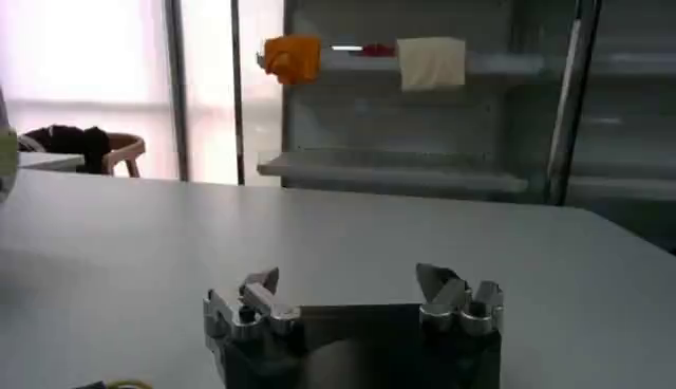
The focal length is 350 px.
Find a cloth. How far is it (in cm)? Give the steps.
Pixel: (430, 56)
Edges: (401, 65), (465, 61)
Size in the image = sqrt((465 - 401)^2 + (65 - 61)^2) = 64 px
Actual size ≈ 19.3 cm
Distance = focal length * actual size / size in the image = 350 * 19.3 / 64 = 105.5 cm
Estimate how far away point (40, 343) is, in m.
0.237
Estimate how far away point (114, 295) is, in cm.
29.4
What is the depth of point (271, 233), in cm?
44.8
